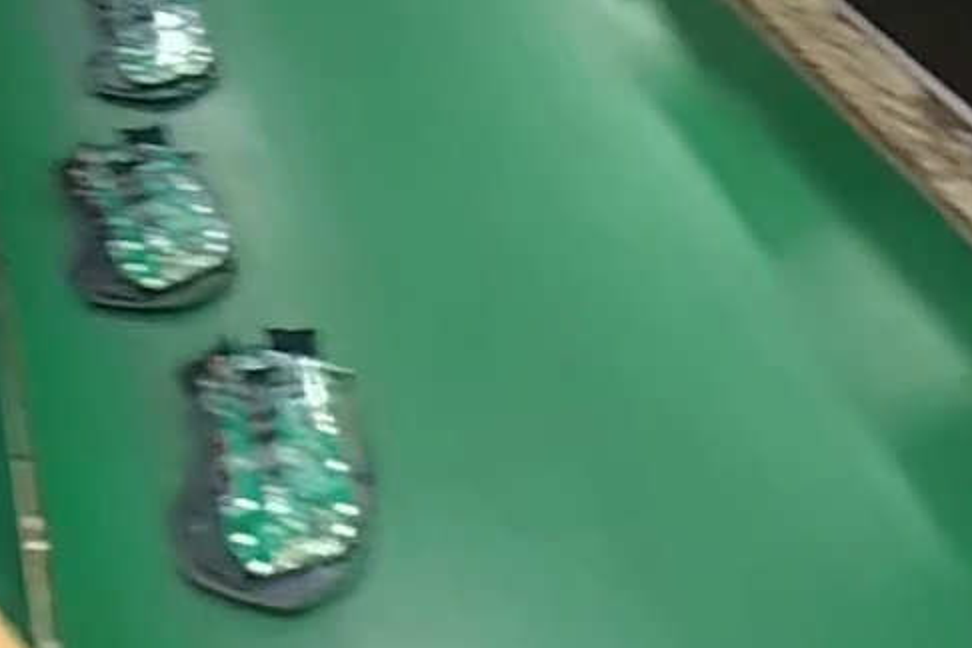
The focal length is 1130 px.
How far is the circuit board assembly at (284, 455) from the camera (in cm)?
42.8
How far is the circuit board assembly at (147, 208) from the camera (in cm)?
53.1
